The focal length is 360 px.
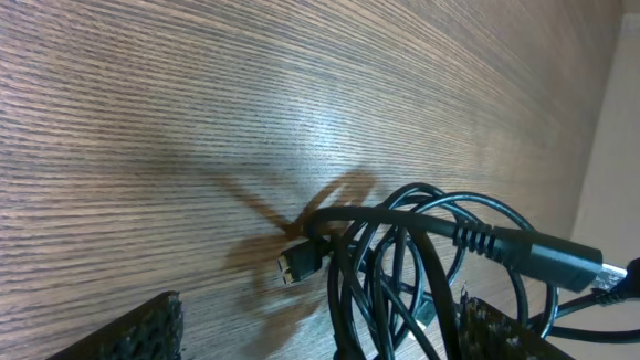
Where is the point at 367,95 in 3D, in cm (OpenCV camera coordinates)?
(2.7, -4.7, 20.1)

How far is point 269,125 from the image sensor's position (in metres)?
0.16

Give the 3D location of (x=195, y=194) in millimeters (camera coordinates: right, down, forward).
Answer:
(-49, 6, 141)

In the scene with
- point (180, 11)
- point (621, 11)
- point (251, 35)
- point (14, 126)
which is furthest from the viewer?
point (621, 11)

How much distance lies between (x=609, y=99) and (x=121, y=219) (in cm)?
86.6

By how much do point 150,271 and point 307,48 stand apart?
116 mm

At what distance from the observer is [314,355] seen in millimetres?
212

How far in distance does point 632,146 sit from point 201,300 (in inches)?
32.46

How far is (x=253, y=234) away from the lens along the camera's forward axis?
164mm

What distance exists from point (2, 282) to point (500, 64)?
359 mm

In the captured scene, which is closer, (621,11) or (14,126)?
(14,126)

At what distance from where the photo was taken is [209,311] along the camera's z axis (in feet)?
0.51

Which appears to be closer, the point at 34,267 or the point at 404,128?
the point at 34,267

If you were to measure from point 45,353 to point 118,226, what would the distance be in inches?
1.78

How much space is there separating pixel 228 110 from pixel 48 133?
0.195 ft

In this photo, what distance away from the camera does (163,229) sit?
135 mm

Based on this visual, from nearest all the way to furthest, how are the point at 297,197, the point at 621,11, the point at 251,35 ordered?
the point at 251,35, the point at 297,197, the point at 621,11

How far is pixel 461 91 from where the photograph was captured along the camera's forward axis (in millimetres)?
278

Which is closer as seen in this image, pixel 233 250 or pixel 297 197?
pixel 233 250

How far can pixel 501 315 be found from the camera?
0.08 meters

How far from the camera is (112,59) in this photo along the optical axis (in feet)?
0.37

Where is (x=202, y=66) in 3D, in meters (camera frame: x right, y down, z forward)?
(-0.043, -0.042, 0.134)

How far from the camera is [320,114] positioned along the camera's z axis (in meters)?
0.18
